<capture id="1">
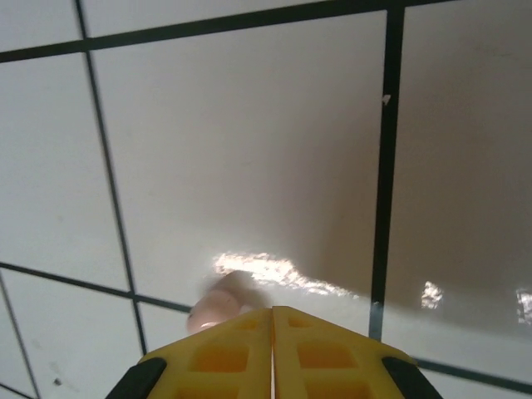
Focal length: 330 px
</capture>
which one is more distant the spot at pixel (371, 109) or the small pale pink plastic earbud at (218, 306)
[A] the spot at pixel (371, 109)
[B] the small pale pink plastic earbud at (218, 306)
B

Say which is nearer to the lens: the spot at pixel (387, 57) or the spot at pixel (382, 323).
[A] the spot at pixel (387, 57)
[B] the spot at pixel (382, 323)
A

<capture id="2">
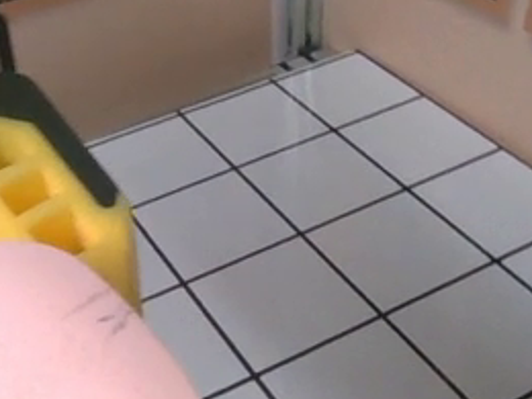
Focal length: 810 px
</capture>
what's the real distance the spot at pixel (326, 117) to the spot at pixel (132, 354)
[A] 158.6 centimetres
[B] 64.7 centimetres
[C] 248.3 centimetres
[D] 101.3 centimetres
B

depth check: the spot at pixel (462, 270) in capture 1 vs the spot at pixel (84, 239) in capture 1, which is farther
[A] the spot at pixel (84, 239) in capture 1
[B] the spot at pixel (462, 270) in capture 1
A

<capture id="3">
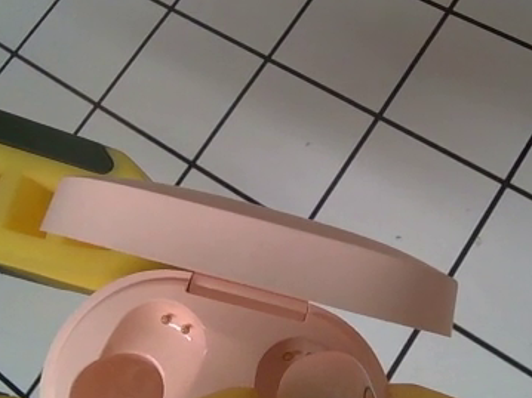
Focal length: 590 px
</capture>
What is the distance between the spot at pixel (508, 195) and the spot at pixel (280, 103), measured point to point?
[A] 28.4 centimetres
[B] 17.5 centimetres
B

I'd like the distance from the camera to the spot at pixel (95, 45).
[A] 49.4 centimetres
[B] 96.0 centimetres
A

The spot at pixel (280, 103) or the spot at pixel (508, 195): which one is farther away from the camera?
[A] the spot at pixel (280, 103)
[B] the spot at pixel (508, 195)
A

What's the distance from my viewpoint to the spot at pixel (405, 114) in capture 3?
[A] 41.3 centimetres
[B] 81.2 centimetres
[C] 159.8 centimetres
A

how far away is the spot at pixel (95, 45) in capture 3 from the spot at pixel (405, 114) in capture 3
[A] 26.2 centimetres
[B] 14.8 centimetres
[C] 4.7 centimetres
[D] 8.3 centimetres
A

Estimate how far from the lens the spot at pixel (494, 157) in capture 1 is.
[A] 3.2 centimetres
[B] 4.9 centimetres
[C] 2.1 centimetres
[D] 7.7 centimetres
D

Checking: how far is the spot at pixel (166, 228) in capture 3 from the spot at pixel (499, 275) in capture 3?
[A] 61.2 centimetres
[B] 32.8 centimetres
B

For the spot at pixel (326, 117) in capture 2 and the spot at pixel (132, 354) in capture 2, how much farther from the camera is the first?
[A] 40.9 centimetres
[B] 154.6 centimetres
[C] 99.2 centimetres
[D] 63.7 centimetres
D

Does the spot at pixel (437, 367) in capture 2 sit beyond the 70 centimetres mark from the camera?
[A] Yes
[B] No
B

